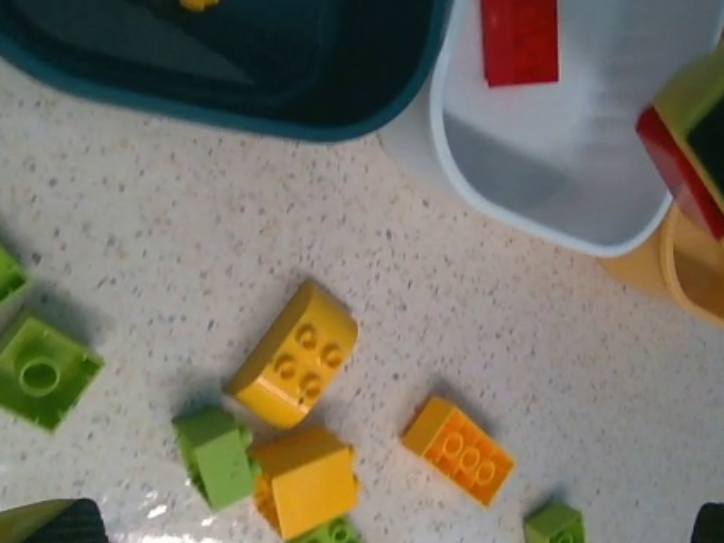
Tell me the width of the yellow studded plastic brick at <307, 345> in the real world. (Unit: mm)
35 mm
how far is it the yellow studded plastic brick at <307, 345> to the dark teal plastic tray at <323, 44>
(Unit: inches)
5.1 in
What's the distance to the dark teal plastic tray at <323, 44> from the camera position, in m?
0.284 m
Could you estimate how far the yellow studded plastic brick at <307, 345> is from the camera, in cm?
28.9 cm
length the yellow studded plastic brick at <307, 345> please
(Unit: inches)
2.4 in
